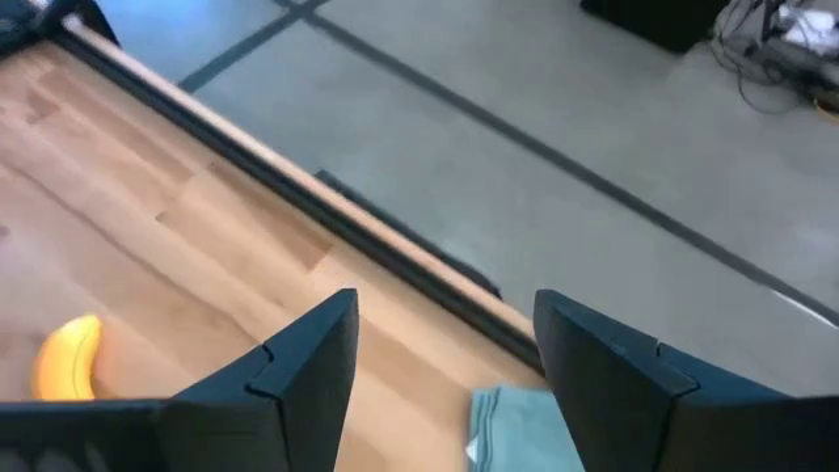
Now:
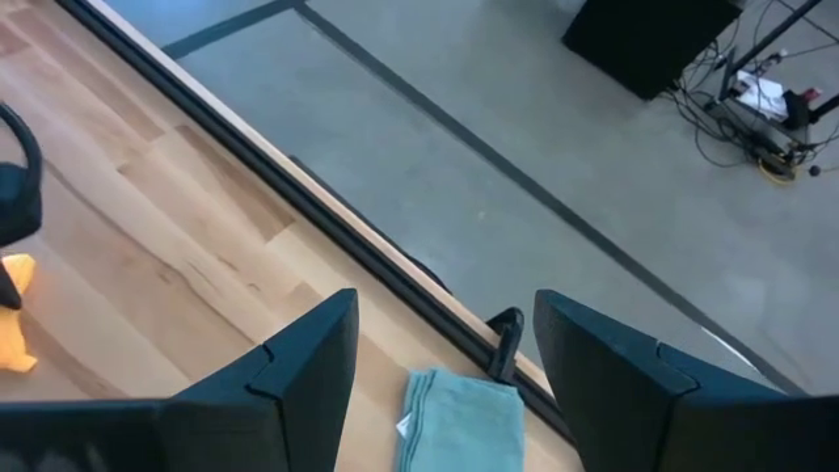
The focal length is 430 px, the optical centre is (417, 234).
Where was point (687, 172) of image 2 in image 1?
[733, 125]
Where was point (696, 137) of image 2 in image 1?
[740, 86]
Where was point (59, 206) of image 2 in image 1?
[110, 264]
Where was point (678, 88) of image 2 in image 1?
[713, 37]
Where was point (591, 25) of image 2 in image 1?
out of view
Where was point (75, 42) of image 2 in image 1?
[101, 96]
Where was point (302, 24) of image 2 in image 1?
[312, 33]
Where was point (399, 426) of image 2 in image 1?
[468, 451]
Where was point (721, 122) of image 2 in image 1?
[766, 66]
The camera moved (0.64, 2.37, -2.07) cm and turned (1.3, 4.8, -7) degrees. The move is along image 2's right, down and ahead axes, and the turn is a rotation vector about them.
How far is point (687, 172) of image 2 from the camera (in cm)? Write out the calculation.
Match in image 1: (733, 125)
Lens distortion: small
Without the rotation = (733, 125) rotated by (-1.3, -4.8, 7) degrees = (689, 176)
Disparity in y = 176 - 172 = 4 px, too small to triangulate
Estimated depth ~ 221.9 cm
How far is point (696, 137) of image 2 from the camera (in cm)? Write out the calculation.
Match in image 1: (740, 86)
Lens distortion: small
Without the rotation = (740, 86) rotated by (-1.3, -4.8, 7) degrees = (699, 141)
Disparity in y = 141 - 137 = 4 px, too small to triangulate
Estimated depth ~ 241.1 cm
